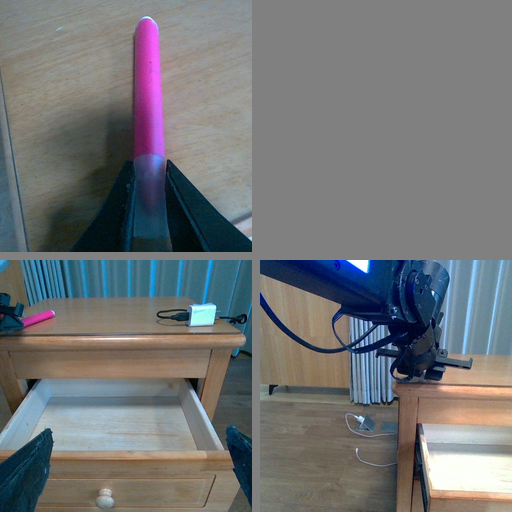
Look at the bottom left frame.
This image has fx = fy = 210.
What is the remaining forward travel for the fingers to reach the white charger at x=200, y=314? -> Around 32.8 cm.
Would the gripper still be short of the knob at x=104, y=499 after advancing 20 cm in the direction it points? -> No.
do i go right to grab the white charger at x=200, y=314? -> Yes.
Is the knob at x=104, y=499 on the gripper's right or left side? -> Left.
